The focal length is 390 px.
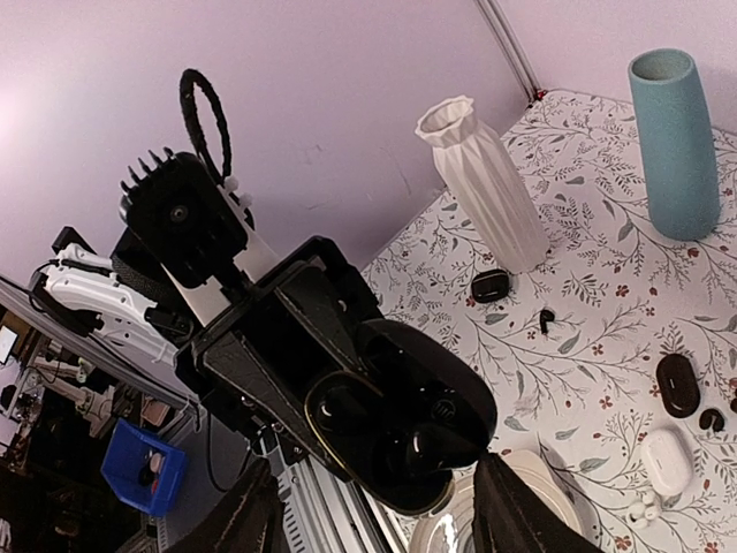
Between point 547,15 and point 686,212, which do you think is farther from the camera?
point 547,15

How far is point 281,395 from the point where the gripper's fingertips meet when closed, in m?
0.052

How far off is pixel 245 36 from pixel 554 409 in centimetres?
67.0

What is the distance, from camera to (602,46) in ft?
1.626

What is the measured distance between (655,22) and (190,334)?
0.674 meters

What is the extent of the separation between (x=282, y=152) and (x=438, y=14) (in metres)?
0.391

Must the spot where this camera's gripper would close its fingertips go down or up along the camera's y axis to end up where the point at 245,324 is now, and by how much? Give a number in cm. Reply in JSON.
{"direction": "up", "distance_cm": 3.1}

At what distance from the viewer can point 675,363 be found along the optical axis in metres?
0.296

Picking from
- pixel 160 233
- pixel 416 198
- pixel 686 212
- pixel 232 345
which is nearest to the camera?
pixel 160 233

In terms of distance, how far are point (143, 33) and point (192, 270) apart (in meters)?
0.553

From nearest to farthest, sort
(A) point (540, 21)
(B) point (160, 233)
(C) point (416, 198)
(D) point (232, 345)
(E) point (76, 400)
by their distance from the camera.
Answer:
(B) point (160, 233) → (D) point (232, 345) → (A) point (540, 21) → (C) point (416, 198) → (E) point (76, 400)

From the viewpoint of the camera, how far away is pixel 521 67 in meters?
0.707

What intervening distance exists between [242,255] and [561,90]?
76.2 centimetres

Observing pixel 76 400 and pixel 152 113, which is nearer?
pixel 152 113

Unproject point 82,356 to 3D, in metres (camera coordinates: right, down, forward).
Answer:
(-0.564, 0.161, 0.615)

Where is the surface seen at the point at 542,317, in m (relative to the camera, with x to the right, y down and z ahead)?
(0.209, 0.052, 0.441)

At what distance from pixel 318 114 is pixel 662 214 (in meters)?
0.543

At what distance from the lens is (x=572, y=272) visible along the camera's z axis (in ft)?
1.493

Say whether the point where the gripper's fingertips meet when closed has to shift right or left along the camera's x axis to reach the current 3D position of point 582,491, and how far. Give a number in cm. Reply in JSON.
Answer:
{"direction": "right", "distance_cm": 20.6}

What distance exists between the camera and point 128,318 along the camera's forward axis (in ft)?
1.049

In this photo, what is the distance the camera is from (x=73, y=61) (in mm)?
422

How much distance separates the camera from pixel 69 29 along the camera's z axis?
1.296 ft

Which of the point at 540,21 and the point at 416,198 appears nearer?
the point at 540,21

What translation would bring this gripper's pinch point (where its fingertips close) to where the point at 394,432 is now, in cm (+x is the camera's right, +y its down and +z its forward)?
(0.5, -1.0, 0.7)

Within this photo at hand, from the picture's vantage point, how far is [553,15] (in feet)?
1.735

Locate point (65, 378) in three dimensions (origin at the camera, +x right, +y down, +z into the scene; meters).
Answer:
(-1.039, 0.355, 1.025)

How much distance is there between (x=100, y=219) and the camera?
552 millimetres
